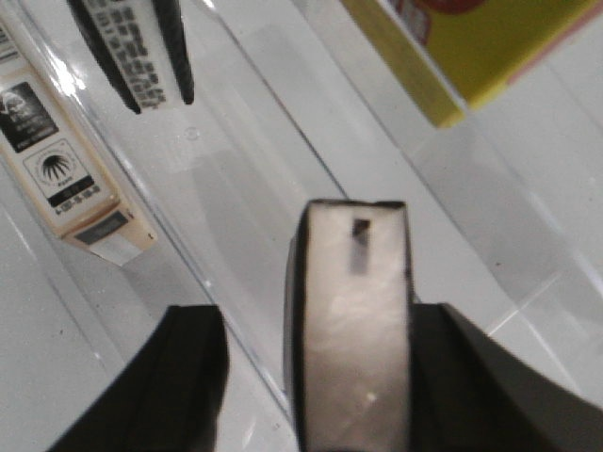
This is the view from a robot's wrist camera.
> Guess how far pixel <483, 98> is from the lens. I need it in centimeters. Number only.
9.8
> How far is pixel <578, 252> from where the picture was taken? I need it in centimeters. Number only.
28.2
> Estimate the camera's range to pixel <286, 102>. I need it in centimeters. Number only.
27.0
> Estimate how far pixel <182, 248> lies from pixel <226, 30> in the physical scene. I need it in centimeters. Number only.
13.0
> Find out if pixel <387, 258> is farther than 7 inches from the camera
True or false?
False
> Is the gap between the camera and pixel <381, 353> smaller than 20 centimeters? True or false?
True
